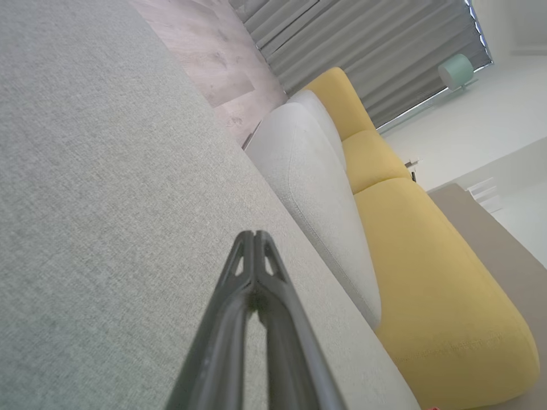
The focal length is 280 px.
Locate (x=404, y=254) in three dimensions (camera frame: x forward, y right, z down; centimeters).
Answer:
(108.0, 49.4, 18.7)

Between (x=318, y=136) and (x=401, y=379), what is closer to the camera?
(x=401, y=379)

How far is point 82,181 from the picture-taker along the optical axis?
150 mm

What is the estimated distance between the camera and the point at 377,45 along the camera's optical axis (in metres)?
3.220

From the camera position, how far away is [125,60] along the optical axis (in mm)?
249

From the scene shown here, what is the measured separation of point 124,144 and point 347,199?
94.5 cm

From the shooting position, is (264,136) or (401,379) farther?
(264,136)

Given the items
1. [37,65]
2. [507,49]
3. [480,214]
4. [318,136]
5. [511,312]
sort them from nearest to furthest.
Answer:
[37,65]
[511,312]
[318,136]
[480,214]
[507,49]

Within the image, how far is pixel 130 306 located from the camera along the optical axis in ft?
0.462

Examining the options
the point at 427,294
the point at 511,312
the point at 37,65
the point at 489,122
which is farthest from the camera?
the point at 489,122

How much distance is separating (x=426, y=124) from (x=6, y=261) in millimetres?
3235

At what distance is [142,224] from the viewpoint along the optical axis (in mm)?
171

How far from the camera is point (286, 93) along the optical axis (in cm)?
352.8

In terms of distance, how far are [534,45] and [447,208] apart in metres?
2.439

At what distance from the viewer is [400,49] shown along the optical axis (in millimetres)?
3208

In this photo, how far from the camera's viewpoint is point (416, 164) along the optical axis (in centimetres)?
227.0

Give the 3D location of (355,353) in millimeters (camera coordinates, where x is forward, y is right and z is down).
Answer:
(358, 107, 193)

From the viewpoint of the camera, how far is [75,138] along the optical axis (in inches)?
6.29

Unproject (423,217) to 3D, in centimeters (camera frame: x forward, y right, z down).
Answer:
(122.1, 63.4, 5.3)

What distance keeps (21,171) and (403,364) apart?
935 mm

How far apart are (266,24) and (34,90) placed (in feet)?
12.160

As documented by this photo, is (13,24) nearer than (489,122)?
Yes

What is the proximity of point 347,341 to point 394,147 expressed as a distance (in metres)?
2.776
